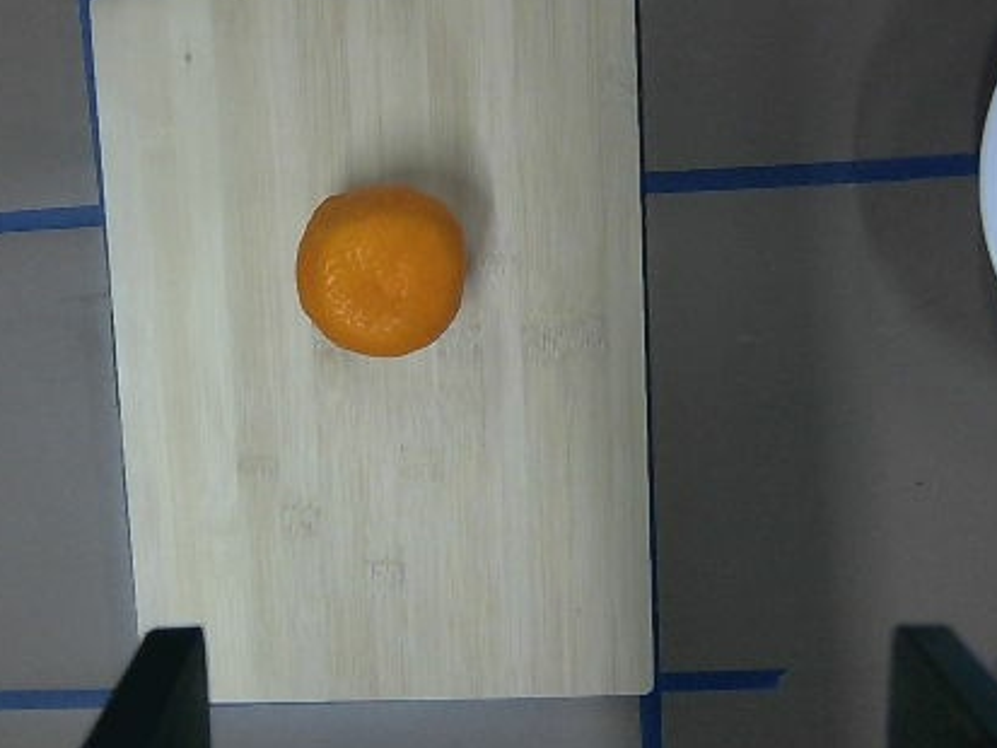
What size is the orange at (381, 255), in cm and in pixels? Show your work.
Physical size ≈ 6.8 cm
Edges: (381, 187), (381, 355)
Apparent size = 355 − 187 = 168 px
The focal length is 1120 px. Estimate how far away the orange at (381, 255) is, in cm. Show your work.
Depth = focal length × physical size ÷ apparent size = 1120 × 6.8 ÷ 168 = 45.3 cm
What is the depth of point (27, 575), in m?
0.536
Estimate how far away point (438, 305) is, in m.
0.446
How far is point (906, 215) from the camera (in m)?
0.498
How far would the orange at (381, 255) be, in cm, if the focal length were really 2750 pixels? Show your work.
Depth = focal length × physical size ÷ apparent size = 2750 × 6.8 ÷ 168 = 111.3 cm
